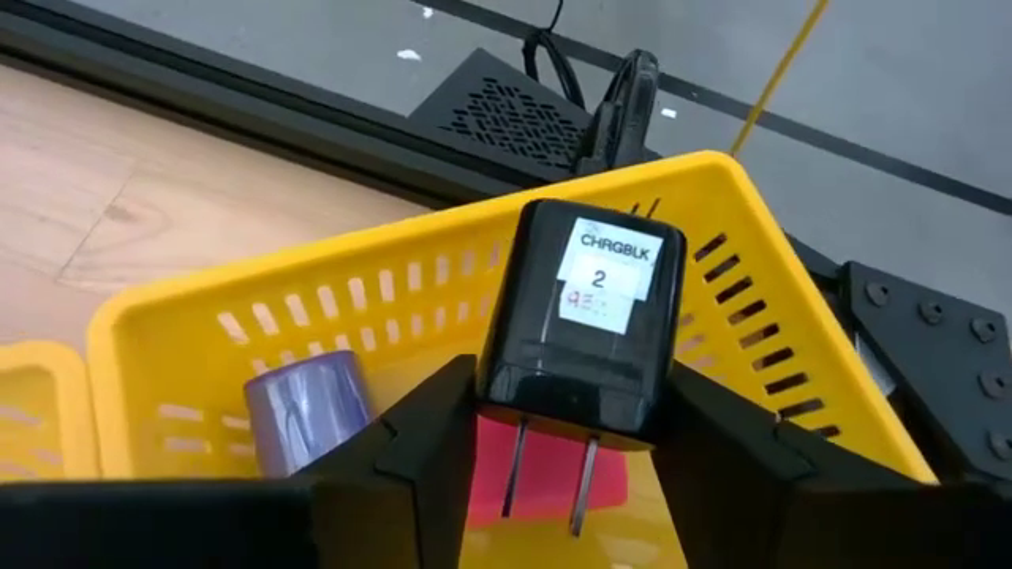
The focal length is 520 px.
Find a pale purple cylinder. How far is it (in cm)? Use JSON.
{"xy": [305, 414], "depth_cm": 11.3}
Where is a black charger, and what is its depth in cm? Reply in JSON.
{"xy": [584, 323], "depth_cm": 8.6}
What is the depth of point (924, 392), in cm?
16.5
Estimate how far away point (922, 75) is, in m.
1.763
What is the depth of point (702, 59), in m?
1.556
